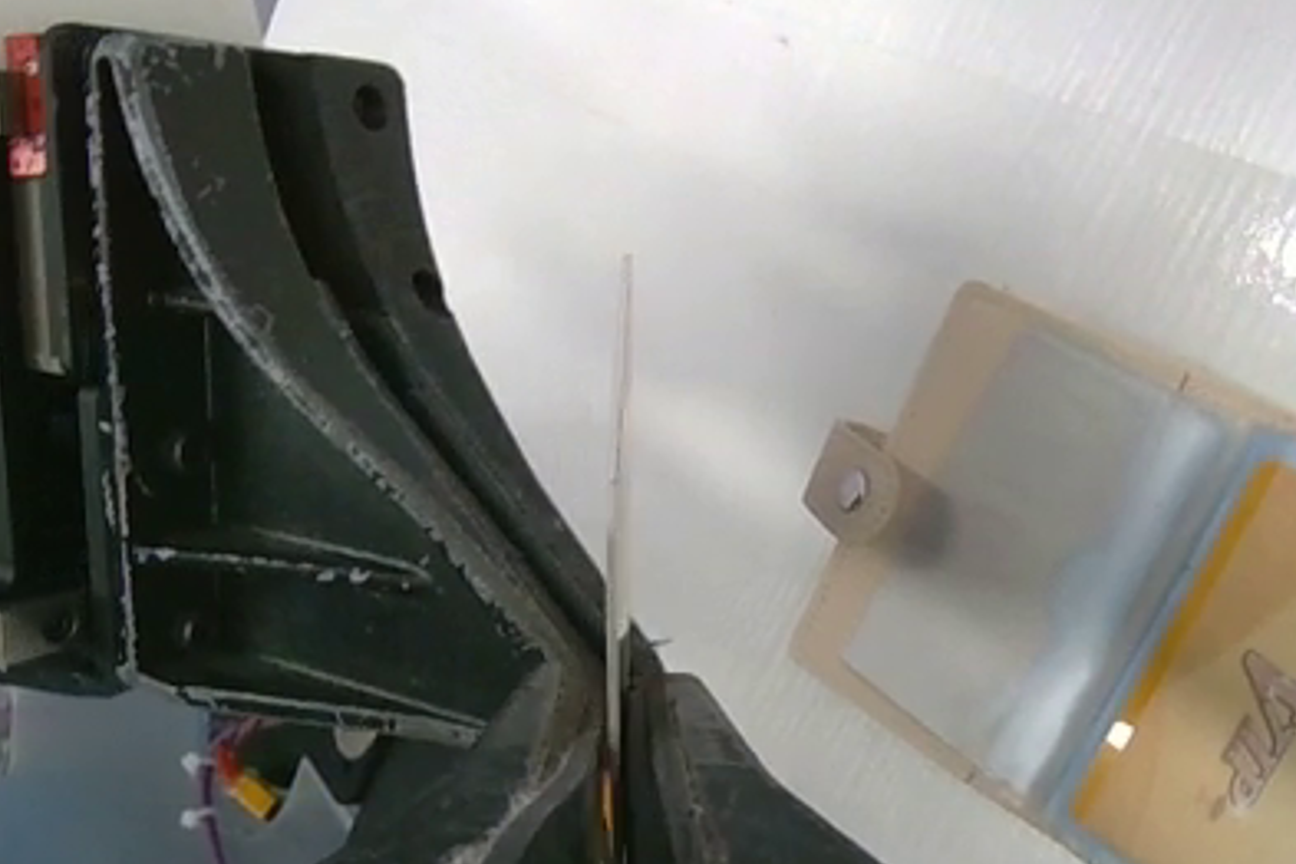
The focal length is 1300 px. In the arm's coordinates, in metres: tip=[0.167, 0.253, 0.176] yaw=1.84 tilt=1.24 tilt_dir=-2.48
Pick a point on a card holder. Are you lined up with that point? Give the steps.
Card holder: pixel (1251, 657)
Going straight down, the gripper lands at: (1215, 736)
Gap right in the picture: about 0.008 m
Gap up in the picture: about 0.014 m
Picture right, in the arm's axes = (cos(yaw), sin(yaw)) = (cos(1.84), sin(1.84)) = (-0.266, 0.964)
Picture up, in the arm's axes = (-sin(yaw), cos(yaw)) = (-0.964, -0.266)
Move = gap right * picture right + gap up * picture up = 0.008 * (-0.266, 0.964) + 0.014 * (-0.964, -0.266) = (-0.016, 0.004) m
New position = tip + move = (0.167, 0.253) + (-0.016, 0.004) = (0.151, 0.257) m
Length of the move = sqrt((-0.016)^2 + 0.004^2) = 0.016 m
Lined up (within 0.02 m)? 0.016 < 0.02, so yes
